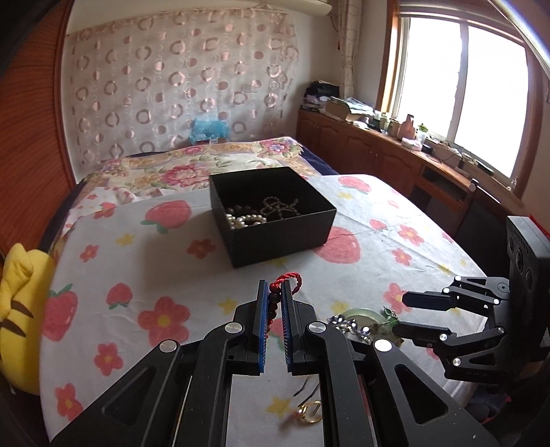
Question: I'd like the distance from the camera to the surface at column 152, row 208. Report lengths in cm. Tell me briefly.
Answer: The camera is 30 centimeters from the surface at column 152, row 208.

Question: Tell me how far into the scene the surface at column 188, row 308 sits, measured from the camera. Report lengths in cm. Tell me briefly.
Answer: About 19 centimeters.

Question: Report the depth value at the surface at column 254, row 80. Report lengths in cm. Tell me briefly.
Answer: 167 centimeters or so.

